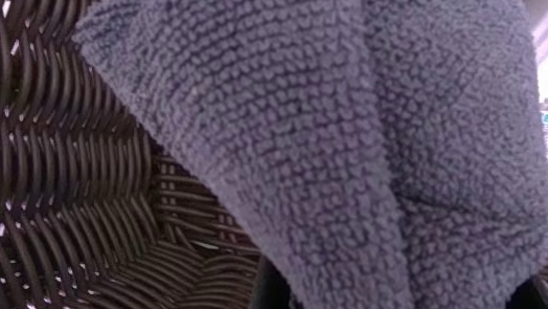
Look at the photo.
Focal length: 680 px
> What's the distance to the dark grey-blue cloth near (338,115) from the camera position?
Approx. 7.2 centimetres.
> Point (477,252) and point (112,304): distance?
Approx. 13.5 centimetres.
> distance camera point (427,194)
Approx. 7.6 centimetres.
